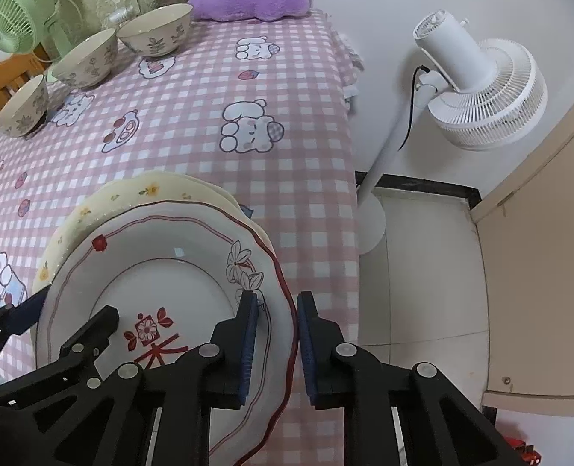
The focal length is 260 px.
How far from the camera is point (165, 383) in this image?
64mm

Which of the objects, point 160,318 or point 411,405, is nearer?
point 411,405

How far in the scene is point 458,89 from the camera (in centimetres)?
36.6

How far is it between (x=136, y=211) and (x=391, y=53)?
0.641 meters

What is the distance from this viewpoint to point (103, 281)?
14.6 cm

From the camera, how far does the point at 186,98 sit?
0.268 metres

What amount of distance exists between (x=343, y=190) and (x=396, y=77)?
1.811 feet

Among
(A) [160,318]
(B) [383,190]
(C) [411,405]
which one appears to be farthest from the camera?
(B) [383,190]

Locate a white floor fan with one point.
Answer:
(478, 90)

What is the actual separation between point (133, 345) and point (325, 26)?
1.669 ft

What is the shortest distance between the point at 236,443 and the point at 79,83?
0.467 meters

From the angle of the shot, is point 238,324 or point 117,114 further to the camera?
point 117,114

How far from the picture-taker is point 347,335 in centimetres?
17.6

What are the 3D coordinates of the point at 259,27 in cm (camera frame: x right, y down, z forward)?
(-4.2, -35.0, 34.5)

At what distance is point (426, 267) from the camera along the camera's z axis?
3.112ft

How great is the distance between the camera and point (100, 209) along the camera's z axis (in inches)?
6.41

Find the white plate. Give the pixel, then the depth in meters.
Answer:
(175, 278), 0.151 meters

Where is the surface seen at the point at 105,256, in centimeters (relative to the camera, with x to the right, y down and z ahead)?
(-12.2, 1.6, 14.7)

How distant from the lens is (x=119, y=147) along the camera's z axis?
0.240 m
